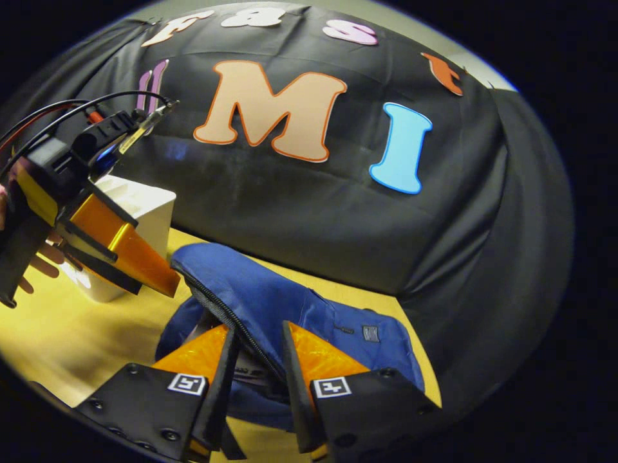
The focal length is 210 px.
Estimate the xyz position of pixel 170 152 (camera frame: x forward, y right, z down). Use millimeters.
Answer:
(481, -405, -285)

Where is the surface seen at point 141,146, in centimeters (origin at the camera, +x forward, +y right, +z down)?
(45.9, -53.1, -33.4)

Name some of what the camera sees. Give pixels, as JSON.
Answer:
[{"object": "bag", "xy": [281, 308]}, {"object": "shelf", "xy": [138, 213]}]

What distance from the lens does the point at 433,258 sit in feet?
1.949

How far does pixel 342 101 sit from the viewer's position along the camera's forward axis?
0.446 m

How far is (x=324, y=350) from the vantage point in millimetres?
99

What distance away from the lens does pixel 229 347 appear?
93mm

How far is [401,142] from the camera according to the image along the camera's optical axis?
49.5 cm

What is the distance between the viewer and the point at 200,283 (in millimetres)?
125

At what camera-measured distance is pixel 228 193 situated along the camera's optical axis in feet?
1.789

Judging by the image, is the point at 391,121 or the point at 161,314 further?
the point at 391,121

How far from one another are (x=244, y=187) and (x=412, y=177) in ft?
1.576

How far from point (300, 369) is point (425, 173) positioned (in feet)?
2.052

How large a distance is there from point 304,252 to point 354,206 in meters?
0.205

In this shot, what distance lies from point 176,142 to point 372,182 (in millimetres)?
582

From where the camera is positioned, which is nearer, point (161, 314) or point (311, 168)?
point (161, 314)

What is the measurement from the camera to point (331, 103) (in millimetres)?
442

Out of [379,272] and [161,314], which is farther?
[379,272]
